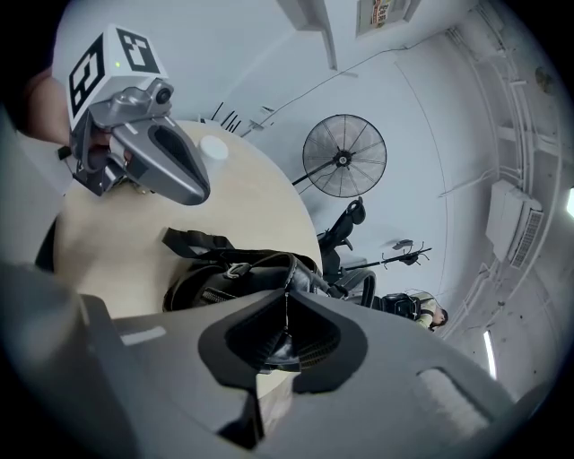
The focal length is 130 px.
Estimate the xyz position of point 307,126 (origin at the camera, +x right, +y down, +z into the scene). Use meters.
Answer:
(0.210, -1.063, 1.284)

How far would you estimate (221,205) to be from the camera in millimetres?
390

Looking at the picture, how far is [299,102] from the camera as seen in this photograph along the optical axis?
1.146m

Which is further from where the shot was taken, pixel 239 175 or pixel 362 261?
pixel 362 261

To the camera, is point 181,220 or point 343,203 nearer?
point 181,220

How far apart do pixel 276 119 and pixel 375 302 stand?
2.279 meters

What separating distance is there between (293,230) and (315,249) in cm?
20.4

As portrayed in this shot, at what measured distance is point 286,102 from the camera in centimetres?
113.3

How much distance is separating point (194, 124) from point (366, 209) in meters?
1.851

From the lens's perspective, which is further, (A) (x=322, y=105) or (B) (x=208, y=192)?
(A) (x=322, y=105)

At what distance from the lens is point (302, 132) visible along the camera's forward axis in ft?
4.364

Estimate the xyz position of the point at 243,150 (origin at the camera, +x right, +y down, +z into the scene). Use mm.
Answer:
(-200, -334, 550)

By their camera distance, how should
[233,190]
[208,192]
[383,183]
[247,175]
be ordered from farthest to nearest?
[383,183] → [247,175] → [233,190] → [208,192]

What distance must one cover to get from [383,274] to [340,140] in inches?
91.12

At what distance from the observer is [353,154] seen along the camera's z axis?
1.078 m

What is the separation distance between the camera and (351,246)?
1.669 m

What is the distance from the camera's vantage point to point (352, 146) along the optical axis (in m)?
1.050

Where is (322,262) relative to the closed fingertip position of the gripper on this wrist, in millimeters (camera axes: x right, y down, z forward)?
(371, 351, 1269)

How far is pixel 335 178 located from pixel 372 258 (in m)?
1.558

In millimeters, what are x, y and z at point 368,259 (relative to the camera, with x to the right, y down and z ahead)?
(1336, 592, 2025)

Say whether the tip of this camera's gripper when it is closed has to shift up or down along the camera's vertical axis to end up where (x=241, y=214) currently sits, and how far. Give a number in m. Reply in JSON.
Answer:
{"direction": "up", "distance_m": 0.085}

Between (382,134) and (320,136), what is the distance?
2.346 ft

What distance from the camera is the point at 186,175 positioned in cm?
10.6

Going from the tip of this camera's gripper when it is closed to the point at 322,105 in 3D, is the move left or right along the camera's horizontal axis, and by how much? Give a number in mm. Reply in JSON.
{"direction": "right", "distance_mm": 365}

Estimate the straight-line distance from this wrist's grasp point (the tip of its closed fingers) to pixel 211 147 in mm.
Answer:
262

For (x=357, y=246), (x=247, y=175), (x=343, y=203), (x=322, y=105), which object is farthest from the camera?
(x=357, y=246)

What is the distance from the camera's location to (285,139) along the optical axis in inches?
55.98
